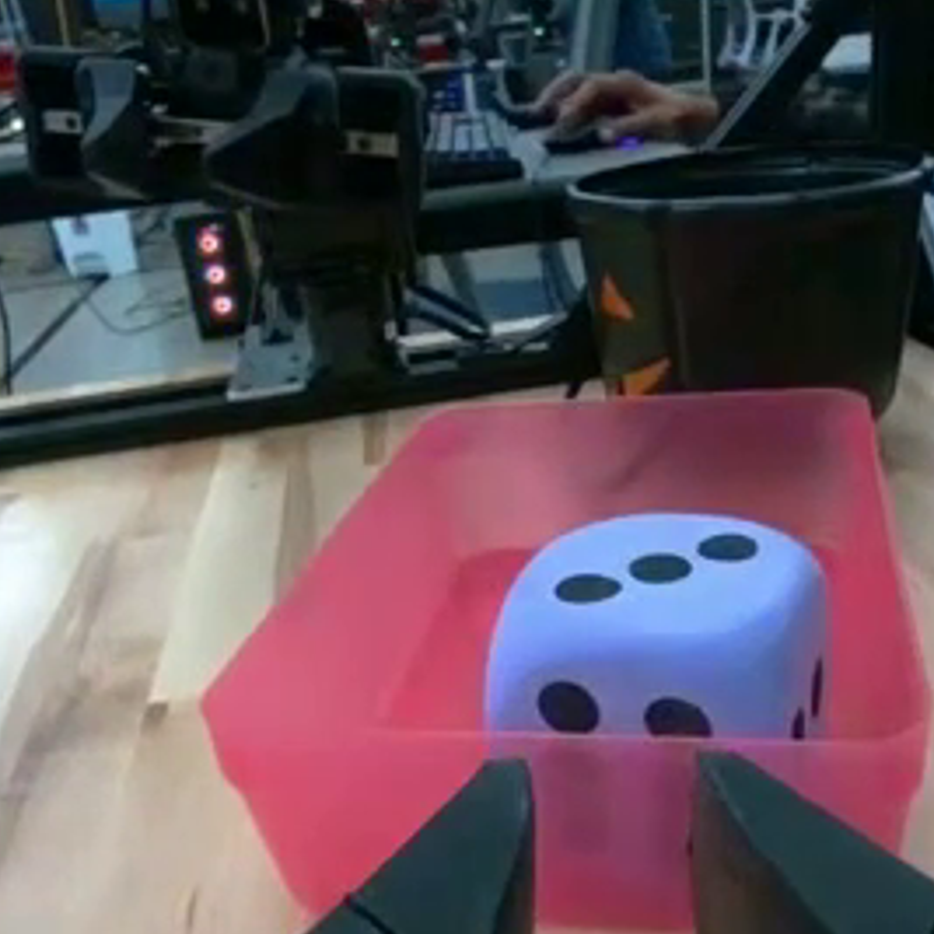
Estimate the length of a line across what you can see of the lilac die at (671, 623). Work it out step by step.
Physical span ≈ 8.7 cm
Edges: (497, 618), (826, 629)
Apparent span = sqrt((826 - 497)^2 + (629 - 618)^2) = 329 px
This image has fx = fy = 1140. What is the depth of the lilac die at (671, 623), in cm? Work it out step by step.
Depth = focal length * physical span / apparent span = 1140 * 8.7 / 329 = 30.1 cm
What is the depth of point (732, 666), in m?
0.278
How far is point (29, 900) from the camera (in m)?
0.344
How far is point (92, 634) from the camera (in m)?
0.495
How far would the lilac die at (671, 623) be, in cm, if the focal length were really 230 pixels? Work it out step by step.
Depth = focal length * physical span / apparent span = 230 * 8.7 / 329 = 6.1 cm
